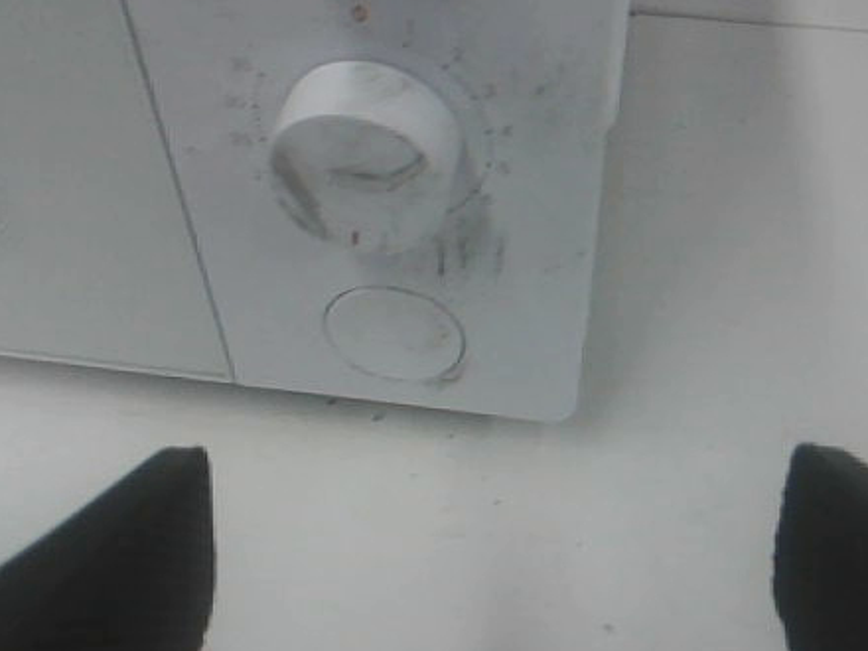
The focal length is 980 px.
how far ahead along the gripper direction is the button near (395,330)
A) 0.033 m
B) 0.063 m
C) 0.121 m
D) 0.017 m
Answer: C)
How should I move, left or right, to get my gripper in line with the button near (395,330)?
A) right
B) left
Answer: B)
